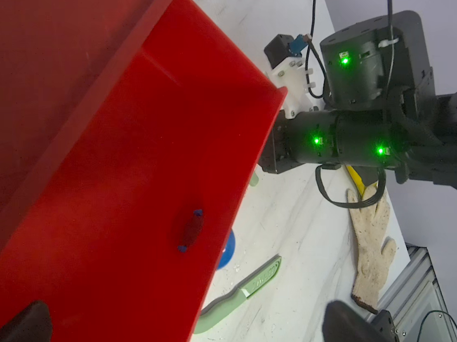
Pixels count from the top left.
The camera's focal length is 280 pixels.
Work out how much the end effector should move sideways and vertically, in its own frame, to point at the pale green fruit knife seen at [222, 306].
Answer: The alignment correction needed for the pale green fruit knife seen at [222, 306] in the gripper's own frame is 0.042 metres to the right and 0.236 metres down.
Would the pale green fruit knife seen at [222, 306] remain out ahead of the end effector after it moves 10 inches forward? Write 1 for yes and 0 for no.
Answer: 0
